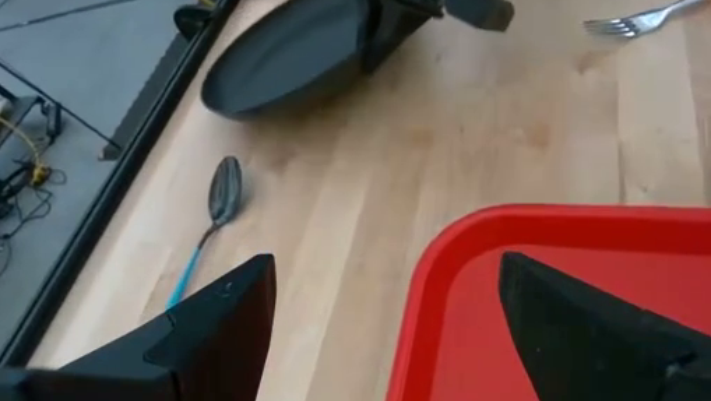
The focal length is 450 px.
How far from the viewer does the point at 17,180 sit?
2.307m

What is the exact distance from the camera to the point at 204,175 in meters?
0.483

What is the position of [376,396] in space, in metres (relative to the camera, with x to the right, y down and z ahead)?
(0.013, 0.128, 0.295)

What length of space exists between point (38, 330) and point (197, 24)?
44.4 centimetres

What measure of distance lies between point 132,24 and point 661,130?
331.9 cm

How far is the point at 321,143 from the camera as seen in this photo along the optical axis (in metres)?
0.444

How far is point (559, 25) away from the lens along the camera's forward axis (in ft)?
1.367

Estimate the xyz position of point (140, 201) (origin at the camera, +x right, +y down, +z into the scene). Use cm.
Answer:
(-24.0, 0.2, 49.7)

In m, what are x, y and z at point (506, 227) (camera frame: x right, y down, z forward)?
(0.102, 0.018, 0.310)

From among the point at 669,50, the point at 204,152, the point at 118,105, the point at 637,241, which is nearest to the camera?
the point at 637,241

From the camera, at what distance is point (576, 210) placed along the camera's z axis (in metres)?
0.294

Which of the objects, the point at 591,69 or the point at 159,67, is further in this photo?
the point at 159,67

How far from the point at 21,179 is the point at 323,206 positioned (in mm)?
2571

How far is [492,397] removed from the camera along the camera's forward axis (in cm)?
26.9

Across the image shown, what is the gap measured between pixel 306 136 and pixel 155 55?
2521 millimetres

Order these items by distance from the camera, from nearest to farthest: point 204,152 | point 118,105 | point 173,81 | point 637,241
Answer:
point 637,241, point 204,152, point 173,81, point 118,105

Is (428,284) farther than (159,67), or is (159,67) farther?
(159,67)

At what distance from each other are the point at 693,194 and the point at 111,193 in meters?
0.543

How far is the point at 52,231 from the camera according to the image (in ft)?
6.612

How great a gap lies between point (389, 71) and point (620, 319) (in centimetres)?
42.3

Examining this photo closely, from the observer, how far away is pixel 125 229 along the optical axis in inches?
18.95

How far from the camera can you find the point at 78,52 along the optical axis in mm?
3010
